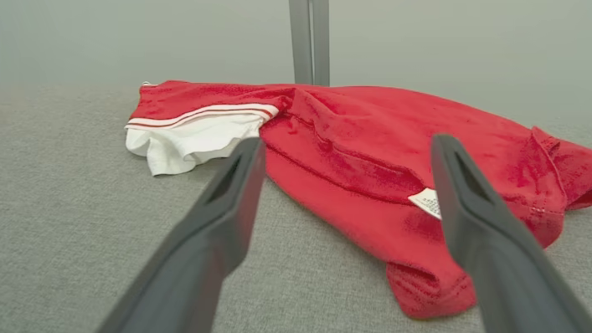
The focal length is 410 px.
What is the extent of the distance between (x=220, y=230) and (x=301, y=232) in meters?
0.219

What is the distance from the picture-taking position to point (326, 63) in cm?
82.0

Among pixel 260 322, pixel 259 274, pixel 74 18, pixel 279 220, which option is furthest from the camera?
pixel 74 18

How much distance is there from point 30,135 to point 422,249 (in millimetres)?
415

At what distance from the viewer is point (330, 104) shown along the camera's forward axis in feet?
1.204

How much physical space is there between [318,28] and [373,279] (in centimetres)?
62.3

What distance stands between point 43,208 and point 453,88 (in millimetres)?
694

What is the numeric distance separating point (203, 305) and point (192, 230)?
14mm

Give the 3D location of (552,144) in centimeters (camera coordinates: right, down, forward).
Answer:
(17.9, -1.4, 27.5)

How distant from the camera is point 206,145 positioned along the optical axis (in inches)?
13.46

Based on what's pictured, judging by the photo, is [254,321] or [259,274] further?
[259,274]

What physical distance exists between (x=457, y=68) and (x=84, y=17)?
790mm

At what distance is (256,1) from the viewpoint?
78.4cm

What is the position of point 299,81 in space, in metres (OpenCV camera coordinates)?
(0.008, -0.177, 0.853)

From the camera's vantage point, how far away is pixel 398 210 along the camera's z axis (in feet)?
0.918

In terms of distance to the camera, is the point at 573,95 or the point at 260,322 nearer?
the point at 260,322

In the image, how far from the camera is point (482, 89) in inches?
30.27

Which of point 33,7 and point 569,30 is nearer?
point 569,30

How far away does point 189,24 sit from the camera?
846 mm

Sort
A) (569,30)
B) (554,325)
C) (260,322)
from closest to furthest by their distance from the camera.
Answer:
(554,325) → (260,322) → (569,30)

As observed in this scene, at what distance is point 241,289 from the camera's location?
10.50 inches

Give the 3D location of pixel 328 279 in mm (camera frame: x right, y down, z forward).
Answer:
(21, 70, 265)

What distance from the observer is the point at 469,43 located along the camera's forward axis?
2.382 ft
